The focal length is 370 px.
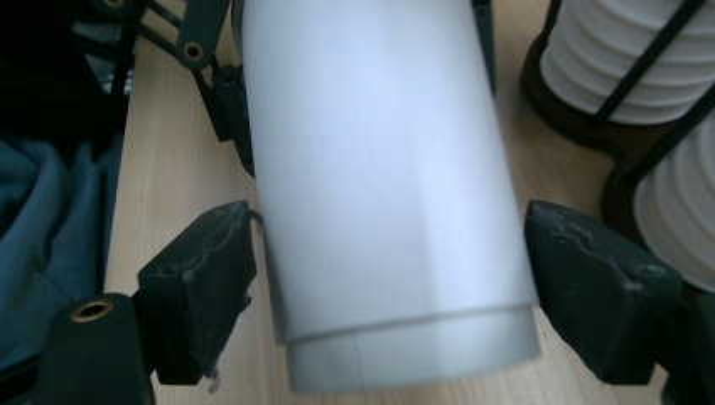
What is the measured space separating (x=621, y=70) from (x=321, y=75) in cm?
17.1

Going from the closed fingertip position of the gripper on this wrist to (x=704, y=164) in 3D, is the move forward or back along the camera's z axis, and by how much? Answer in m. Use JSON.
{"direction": "forward", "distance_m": 0.028}

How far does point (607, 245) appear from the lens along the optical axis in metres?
0.07

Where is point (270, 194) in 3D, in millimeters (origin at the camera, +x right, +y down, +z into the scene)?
(-20, -2, 85)

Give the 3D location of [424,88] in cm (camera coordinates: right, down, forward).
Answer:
(1.4, -2.4, 7.9)

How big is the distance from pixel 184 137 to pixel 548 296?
0.788 ft

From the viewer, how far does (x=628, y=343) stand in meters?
0.07

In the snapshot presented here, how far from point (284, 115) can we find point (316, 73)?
1.2cm

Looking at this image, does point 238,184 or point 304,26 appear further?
point 238,184

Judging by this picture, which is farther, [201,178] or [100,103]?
[100,103]

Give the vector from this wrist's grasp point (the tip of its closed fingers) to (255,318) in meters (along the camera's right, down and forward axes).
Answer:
(-0.061, 0.053, 0.076)

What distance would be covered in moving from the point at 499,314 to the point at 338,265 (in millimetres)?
35

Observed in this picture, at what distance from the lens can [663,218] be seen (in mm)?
161

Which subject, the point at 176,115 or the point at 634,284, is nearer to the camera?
the point at 634,284

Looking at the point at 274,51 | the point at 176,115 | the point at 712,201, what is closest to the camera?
the point at 274,51

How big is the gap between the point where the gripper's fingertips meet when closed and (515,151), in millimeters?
140

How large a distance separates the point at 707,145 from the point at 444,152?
0.442 ft

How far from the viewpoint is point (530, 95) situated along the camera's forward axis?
0.23 metres

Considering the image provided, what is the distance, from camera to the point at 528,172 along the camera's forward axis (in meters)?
0.21

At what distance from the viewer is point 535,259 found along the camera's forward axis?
90 millimetres

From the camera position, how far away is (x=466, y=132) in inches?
3.13

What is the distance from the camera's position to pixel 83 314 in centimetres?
6.3

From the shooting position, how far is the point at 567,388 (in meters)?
0.16

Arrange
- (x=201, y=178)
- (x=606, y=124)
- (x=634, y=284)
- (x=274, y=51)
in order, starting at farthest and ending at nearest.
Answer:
1. (x=201, y=178)
2. (x=606, y=124)
3. (x=274, y=51)
4. (x=634, y=284)

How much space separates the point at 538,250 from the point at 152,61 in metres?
0.31

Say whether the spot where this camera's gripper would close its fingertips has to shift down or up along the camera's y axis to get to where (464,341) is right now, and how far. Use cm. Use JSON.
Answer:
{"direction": "down", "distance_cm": 2.1}

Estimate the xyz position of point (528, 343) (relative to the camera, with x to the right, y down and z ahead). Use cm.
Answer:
(3.7, 3.0, 7.8)
